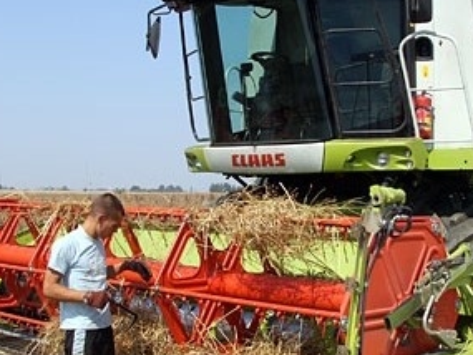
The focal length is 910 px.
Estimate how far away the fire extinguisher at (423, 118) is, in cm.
541.0
